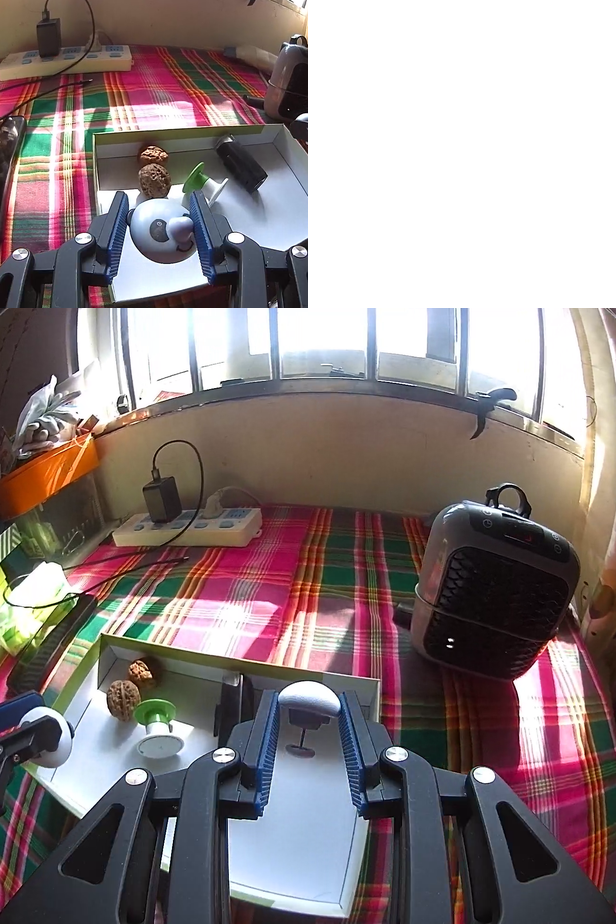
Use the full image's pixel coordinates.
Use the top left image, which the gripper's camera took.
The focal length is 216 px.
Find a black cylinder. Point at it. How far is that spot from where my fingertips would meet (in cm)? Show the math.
Where the fingertips would meet: at (158, 198), depth ≈ 13.1 cm
Black cylinder: at (241, 164), depth ≈ 21.0 cm
Ahead = object depth − fingertip depth = 21.0 − 13.1 = 7.9 cm
Right of the fingertips ≈ 8.6 cm
Down from the fingertips ≈ -1.2 cm
Distance = √(ahead² + right² + down²) = √(7.9² + 8.6² + (-1.2)²) = 11.7 cm
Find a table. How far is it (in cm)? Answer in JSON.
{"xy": [124, 100], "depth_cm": 29.9}
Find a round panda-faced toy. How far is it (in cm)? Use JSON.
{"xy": [164, 233], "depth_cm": 10.2}
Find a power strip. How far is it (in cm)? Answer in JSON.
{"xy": [65, 62], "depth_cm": 33.1}
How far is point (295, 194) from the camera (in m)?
0.217
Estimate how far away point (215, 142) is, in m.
0.244
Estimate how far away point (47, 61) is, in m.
0.323
